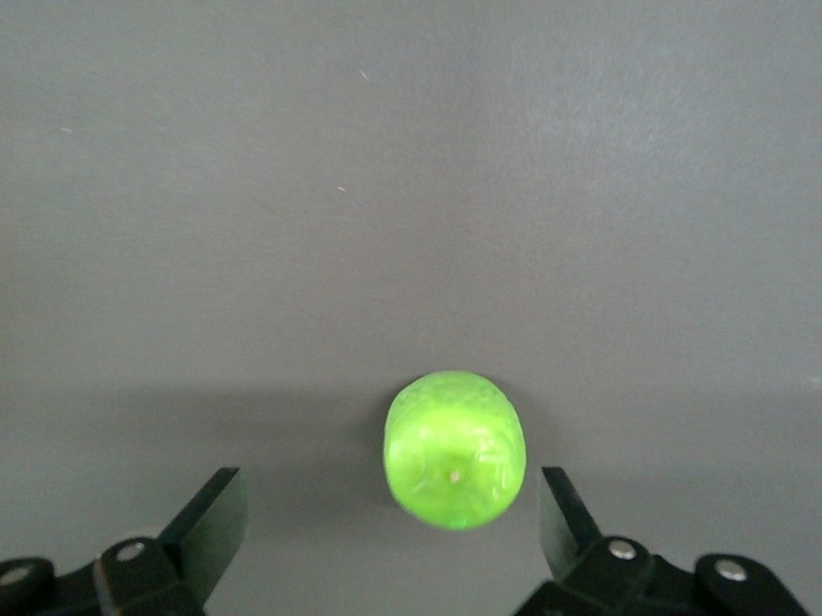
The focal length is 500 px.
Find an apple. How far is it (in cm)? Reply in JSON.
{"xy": [456, 451], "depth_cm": 22.4}
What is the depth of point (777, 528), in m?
0.292
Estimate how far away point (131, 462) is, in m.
0.304
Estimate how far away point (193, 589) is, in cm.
11.7
